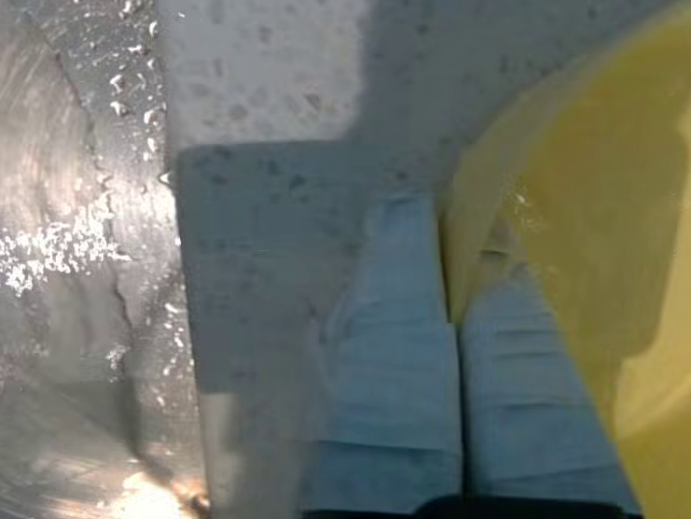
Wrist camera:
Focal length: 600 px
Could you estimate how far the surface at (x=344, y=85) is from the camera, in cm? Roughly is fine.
14 cm.
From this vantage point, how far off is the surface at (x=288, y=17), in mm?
139 mm.
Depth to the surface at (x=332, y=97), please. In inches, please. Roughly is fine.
5 in.
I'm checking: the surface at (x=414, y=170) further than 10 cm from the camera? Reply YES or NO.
YES.
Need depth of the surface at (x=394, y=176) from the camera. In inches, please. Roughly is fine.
6 in.
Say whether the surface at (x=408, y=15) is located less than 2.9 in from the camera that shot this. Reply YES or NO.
NO.
